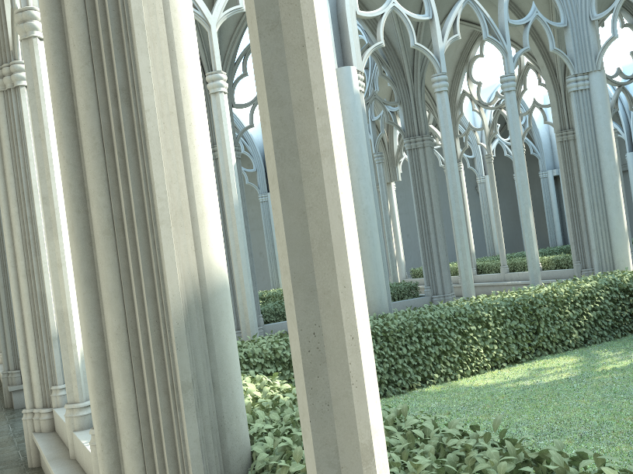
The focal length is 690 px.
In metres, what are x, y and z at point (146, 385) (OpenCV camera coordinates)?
(-0.70, 0.61, 2.84)

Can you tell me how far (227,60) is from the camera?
13.0 m

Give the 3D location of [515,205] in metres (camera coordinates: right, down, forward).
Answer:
(9.56, -1.53, 33.08)

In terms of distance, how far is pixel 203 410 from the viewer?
9.42 feet

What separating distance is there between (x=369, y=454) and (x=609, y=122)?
1056 cm

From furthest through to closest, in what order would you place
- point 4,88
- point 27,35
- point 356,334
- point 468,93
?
point 468,93 → point 4,88 → point 27,35 → point 356,334

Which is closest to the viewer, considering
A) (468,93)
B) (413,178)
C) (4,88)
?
(4,88)

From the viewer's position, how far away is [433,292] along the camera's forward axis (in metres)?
14.9

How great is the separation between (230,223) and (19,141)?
244 centimetres

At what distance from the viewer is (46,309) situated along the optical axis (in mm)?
6880

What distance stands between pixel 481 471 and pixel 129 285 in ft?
5.27

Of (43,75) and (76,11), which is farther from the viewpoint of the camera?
(43,75)

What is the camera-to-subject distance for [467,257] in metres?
9.62

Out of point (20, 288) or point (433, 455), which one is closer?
point (433, 455)

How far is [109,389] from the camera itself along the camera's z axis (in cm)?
291

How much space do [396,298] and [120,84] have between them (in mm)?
12551

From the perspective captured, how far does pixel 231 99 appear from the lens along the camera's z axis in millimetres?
13313

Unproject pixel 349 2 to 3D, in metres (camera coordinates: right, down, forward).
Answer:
(0.43, -3.04, 8.99)

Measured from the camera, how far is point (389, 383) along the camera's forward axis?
25.5ft

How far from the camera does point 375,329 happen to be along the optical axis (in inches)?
300

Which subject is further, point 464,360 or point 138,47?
point 464,360

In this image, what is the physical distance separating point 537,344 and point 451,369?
1475 mm

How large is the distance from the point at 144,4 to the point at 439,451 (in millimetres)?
2236
